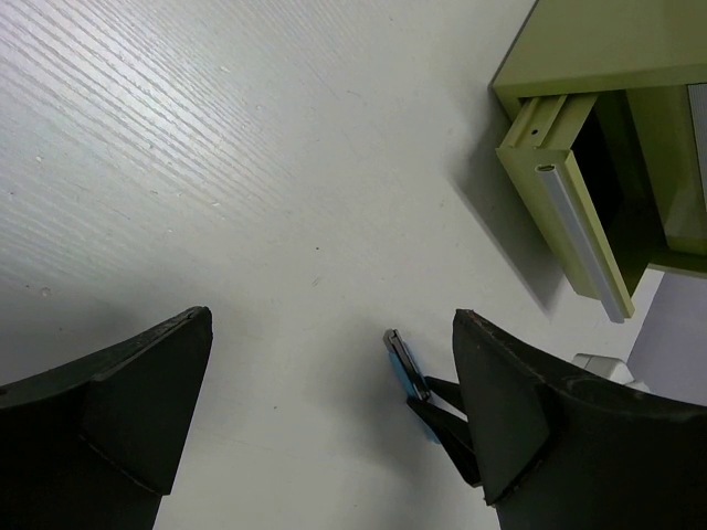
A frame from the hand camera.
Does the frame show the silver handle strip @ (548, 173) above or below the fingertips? above
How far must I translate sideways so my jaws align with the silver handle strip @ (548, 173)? 13.8 cm to the right
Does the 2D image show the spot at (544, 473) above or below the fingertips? below
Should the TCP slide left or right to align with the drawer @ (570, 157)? right
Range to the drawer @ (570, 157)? 27.8 cm
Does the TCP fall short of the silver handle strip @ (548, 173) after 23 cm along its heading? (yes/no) no
